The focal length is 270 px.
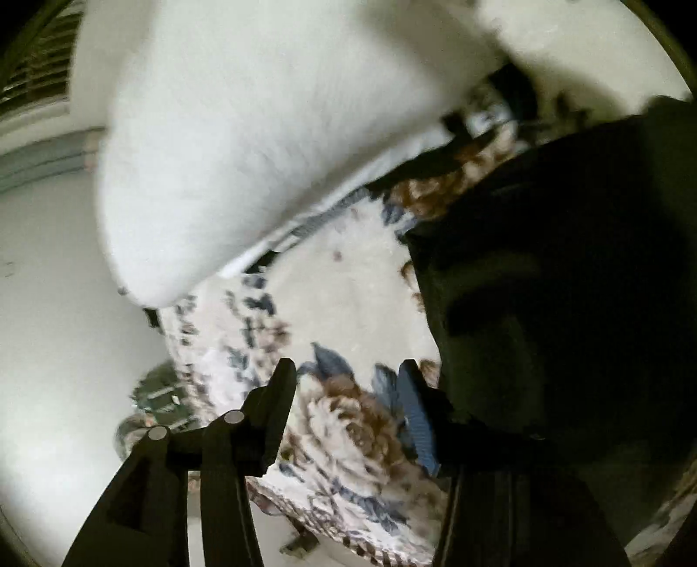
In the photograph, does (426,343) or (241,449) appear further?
(426,343)

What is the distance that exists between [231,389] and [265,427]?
0.481 metres

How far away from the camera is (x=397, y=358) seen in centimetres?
22.7

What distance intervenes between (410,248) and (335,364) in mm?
151

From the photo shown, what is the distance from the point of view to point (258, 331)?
1.169 feet

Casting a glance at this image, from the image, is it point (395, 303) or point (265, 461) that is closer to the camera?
point (265, 461)

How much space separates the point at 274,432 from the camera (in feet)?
0.261

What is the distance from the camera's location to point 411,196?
0.572 feet

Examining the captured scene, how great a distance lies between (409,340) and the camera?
0.215 m

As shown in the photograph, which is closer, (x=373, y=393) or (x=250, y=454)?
(x=250, y=454)

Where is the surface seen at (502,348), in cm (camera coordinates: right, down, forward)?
(8.5, 2.7, 12.7)

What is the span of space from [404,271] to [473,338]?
0.079 meters

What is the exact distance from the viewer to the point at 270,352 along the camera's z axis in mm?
351

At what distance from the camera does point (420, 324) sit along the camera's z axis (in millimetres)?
204

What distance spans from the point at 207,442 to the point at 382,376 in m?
0.197

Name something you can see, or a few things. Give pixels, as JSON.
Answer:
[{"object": "dark mass", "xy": [566, 279]}, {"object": "flowered cover", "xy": [340, 305]}, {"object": "white pillow", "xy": [261, 130]}]

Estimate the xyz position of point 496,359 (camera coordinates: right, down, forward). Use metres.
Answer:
(0.083, 0.034, 0.129)

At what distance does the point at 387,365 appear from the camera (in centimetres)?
23.7
